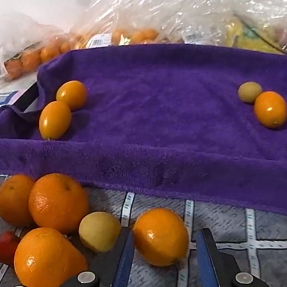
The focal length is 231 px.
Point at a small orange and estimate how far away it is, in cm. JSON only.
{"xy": [160, 238], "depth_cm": 11.8}
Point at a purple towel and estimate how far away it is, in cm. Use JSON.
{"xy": [180, 116], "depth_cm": 21.5}
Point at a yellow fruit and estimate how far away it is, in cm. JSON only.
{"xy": [99, 231], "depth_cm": 12.7}
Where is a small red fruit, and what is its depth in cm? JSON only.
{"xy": [6, 245], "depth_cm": 12.2}
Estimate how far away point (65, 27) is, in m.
0.391
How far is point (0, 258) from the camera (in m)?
0.121
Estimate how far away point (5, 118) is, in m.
0.192
